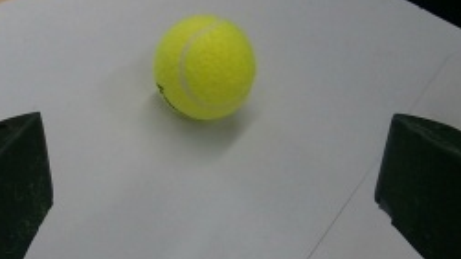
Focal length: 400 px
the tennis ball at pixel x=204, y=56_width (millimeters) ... 62
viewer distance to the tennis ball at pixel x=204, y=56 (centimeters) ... 23
